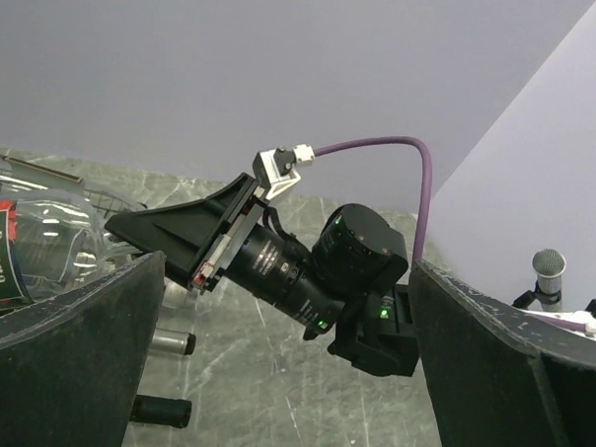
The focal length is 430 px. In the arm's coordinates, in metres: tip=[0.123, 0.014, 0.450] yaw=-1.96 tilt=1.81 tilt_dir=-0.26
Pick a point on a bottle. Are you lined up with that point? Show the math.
Bottle: at (38, 249)
Where the gripper would land, going straight down: below the picture
Gap right in the picture ≈ -0.144 m
Gap up in the picture ≈ 0.187 m
Picture right, in the arm's axes = (cos(yaw), sin(yaw)) = (cos(-1.96), sin(-1.96)) = (-0.379, -0.925)
Picture up, in the arm's axes = (-sin(yaw), cos(yaw)) = (0.925, -0.379)
Move = gap right * picture right + gap up * picture up = -0.144 * (-0.379, -0.925) + 0.187 * (0.925, -0.379) = (0.228, 0.062) m
New position = tip + move = (0.123, 0.014) + (0.228, 0.062) = (0.351, 0.076) m
Length of the move = sqrt(0.228^2 + 0.062^2) = 0.236 m
Lined up (within 0.02 m)? 0.236 >= 0.02, so no
